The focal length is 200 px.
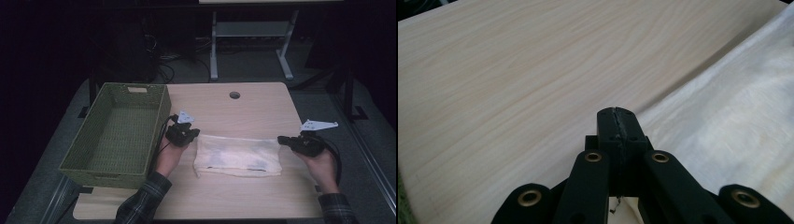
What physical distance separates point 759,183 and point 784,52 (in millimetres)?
200

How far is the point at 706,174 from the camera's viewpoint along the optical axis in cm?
18.0

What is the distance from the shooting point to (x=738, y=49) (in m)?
0.27

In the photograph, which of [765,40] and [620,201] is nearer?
[620,201]

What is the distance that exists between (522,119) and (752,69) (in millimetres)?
279

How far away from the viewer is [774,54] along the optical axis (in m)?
0.27

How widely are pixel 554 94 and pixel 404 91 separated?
0.538 ft

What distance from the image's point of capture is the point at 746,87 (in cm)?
23.4

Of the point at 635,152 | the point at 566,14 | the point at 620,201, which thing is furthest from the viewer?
the point at 566,14

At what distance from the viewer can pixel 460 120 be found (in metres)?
0.20

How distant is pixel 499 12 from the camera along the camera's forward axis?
30.2 centimetres

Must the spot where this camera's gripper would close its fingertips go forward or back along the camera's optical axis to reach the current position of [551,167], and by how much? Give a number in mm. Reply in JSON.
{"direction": "forward", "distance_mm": 66}

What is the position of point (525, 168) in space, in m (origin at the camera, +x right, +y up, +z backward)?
(-0.063, -0.050, -0.179)

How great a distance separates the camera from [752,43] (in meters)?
0.28

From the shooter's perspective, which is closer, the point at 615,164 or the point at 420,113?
the point at 615,164

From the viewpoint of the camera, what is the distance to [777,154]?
0.19 meters

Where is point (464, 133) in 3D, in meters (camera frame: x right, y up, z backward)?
(-0.128, -0.020, -0.197)

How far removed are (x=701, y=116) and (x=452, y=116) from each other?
0.26 m

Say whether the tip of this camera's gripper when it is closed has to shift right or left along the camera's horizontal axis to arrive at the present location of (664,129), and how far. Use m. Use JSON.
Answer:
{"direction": "right", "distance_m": 0.059}

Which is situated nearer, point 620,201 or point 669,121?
point 620,201

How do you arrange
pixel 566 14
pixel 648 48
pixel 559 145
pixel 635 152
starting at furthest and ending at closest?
pixel 566 14 > pixel 648 48 > pixel 559 145 > pixel 635 152

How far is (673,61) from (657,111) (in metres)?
0.08

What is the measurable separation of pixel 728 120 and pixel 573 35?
0.21 m

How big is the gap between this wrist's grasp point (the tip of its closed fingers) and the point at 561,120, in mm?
102

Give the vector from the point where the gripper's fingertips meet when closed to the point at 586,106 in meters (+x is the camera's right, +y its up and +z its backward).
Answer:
(-0.020, 0.014, -0.102)

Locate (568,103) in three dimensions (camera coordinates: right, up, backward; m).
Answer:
(-0.030, 0.010, -0.217)

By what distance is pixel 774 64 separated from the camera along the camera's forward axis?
256mm
